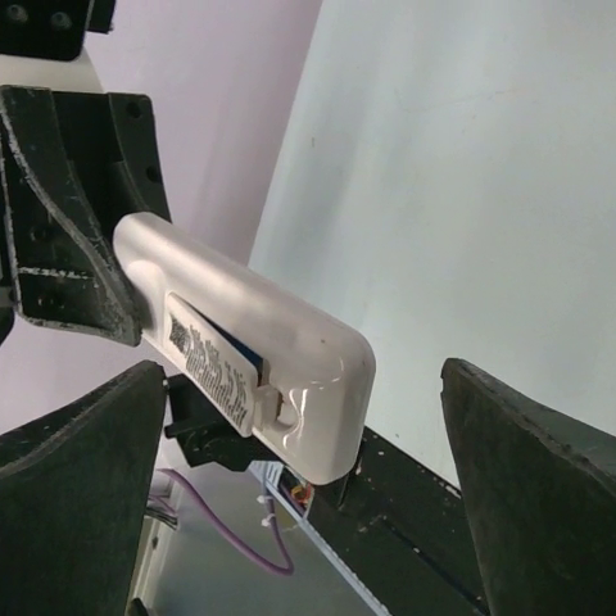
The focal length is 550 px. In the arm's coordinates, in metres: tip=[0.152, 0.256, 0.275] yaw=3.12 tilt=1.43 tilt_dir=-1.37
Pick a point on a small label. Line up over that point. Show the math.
Small label: at (214, 365)
Spot straight below the gripper: (302, 373)
Gap right in the image ~ -0.031 m
Gap up in the image ~ 0.009 m
Image right, in the arm's axes = (cos(yaw), sin(yaw)) = (cos(3.12), sin(3.12)) = (-1.000, 0.022)
Image up, in the arm's axes = (-sin(yaw), cos(yaw)) = (-0.022, -1.000)
Move = gap right * image right + gap up * image up = -0.031 * (-1.000, 0.022) + 0.009 * (-0.022, -1.000) = (0.031, -0.010) m
Target = tip + move = (0.152, 0.256) + (0.031, -0.010) = (0.183, 0.246) m
Distance to move = sqrt(0.031**2 + (-0.010)**2) = 0.033 m
Lined up already (within 0.02 m)? 0.033 >= 0.02, so no
